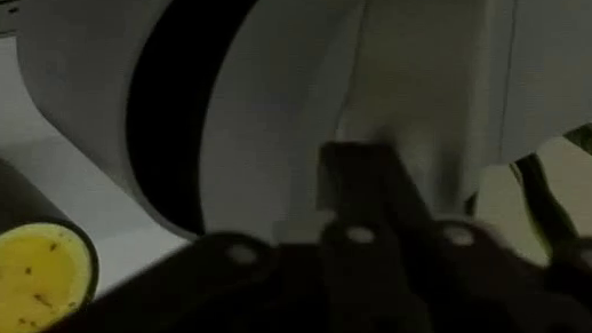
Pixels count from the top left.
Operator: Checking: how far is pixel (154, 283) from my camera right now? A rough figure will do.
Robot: 0.11 m or so.
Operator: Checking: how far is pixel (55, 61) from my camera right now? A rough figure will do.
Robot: 0.28 m or so.
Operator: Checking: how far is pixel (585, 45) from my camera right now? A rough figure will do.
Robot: 0.34 m or so.
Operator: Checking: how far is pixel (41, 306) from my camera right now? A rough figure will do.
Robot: 0.49 m or so.
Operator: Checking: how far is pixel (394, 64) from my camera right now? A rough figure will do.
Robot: 0.20 m or so.
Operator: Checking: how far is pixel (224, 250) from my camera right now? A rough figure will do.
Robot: 0.12 m or so.
